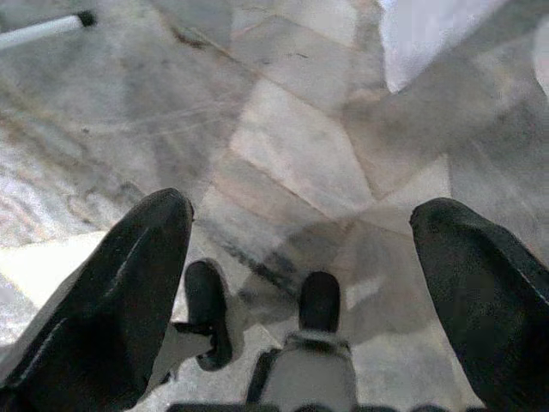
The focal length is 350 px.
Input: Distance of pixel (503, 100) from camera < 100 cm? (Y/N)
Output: Y
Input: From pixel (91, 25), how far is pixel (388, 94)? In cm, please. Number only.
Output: 60.4
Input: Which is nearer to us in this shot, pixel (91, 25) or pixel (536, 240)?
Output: pixel (536, 240)
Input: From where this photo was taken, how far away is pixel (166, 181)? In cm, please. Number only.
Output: 65.9
